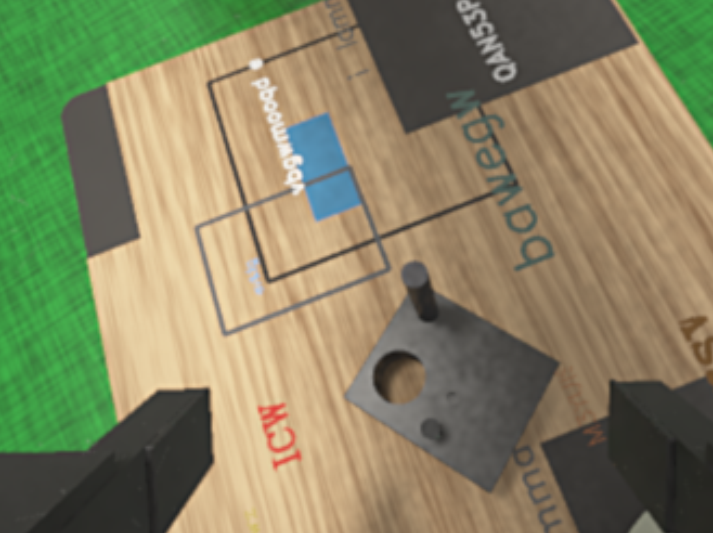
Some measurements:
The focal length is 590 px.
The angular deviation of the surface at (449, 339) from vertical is 90 degrees.
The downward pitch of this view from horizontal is 70 degrees.
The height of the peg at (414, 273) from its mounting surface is 6.8 centimetres.
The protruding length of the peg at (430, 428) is 1.4 centimetres.
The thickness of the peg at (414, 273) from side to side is 1.0 centimetres.
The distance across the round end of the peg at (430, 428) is 0.9 centimetres.
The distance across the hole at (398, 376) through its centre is 2.5 centimetres.
